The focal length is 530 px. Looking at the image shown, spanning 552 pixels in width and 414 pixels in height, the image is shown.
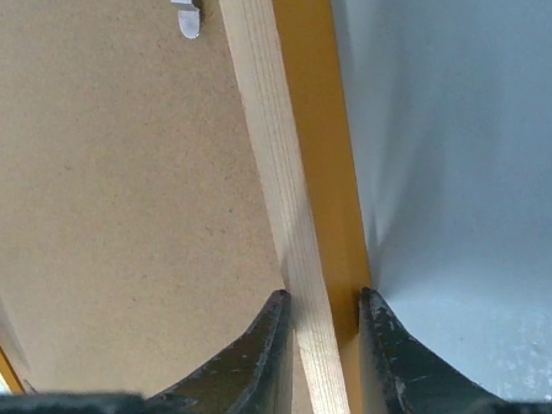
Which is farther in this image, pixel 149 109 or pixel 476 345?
pixel 149 109

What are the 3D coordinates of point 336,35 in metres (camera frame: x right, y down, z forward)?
(0.014, -0.039, 0.122)

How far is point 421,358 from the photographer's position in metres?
0.09

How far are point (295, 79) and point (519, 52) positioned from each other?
0.04m

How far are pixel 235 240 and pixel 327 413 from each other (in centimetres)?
6.1

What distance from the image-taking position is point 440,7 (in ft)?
0.34

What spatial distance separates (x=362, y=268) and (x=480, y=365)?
0.04 metres

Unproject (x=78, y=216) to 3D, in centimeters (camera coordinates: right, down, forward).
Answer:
(-8.4, 0.5, 23.6)

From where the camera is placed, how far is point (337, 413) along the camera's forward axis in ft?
0.50

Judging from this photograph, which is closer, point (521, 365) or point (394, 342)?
point (394, 342)

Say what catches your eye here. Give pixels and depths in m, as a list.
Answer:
- rails [290, 165]: 0.119 m

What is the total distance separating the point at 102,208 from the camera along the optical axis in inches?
8.60

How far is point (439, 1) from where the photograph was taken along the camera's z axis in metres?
0.10

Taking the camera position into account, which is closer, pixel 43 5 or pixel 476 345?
pixel 476 345

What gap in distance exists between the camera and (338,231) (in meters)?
0.13

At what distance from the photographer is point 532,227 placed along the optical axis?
0.11 metres

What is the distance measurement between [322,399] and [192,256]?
7.0 centimetres

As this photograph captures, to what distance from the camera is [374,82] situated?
12.1cm
